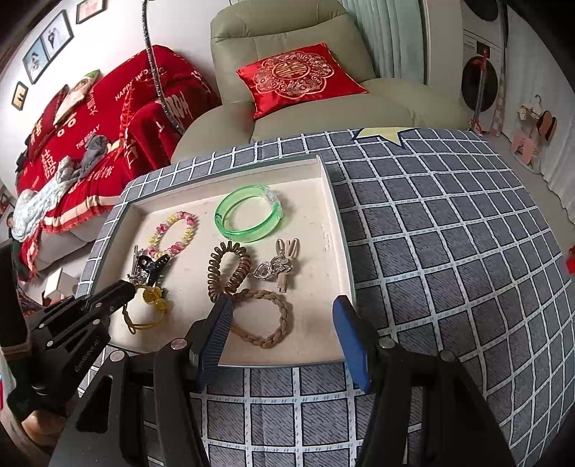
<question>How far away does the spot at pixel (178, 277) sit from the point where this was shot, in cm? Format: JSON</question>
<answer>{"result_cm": 21.6}</answer>
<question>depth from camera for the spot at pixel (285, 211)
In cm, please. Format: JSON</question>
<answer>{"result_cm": 23.6}</answer>
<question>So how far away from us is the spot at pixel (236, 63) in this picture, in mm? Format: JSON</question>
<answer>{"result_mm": 761}</answer>
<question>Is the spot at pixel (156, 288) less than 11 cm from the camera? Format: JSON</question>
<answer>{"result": false}</answer>
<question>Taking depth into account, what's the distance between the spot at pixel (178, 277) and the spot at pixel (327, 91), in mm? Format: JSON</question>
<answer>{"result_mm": 738}</answer>
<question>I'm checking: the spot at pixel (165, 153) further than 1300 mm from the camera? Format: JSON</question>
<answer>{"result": false}</answer>
